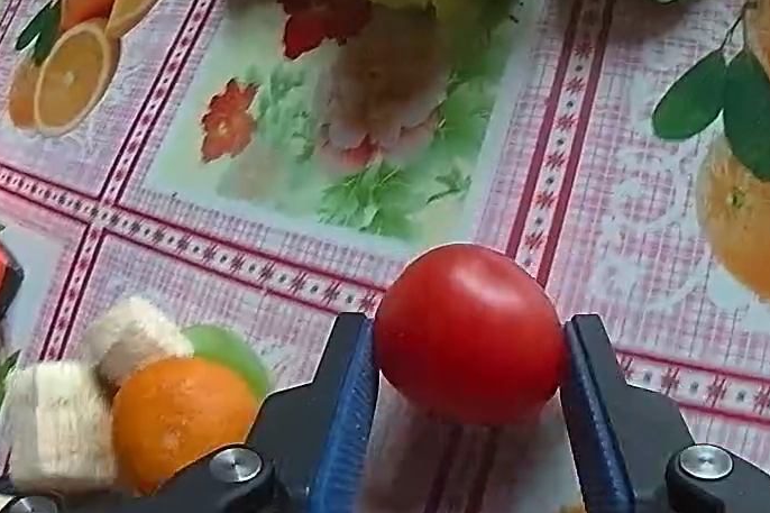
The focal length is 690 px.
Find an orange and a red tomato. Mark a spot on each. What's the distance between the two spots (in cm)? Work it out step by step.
Orange: at (180, 409), depth ≈ 12.1 cm
Red tomato: at (467, 332), depth ≈ 10.8 cm
Difference across the image ≈ 6.0 cm
Depth difference = 12.1 - 10.8 = 1.3 cm
Distance = √(difference across the image² + depth difference²) = √(6.0² + 1.3²) = 6.1 cm
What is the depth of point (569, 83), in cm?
15.8
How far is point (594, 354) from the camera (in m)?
0.106
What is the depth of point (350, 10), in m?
0.187
